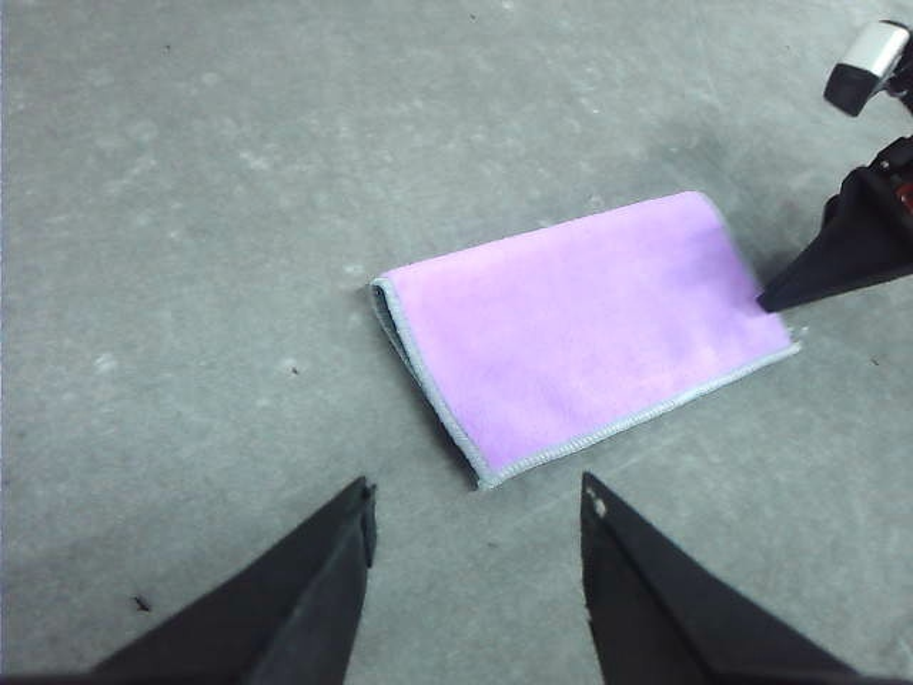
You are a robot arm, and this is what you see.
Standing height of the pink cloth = 0.7 in.
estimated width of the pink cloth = 4.9 in.
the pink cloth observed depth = 13.5 in.
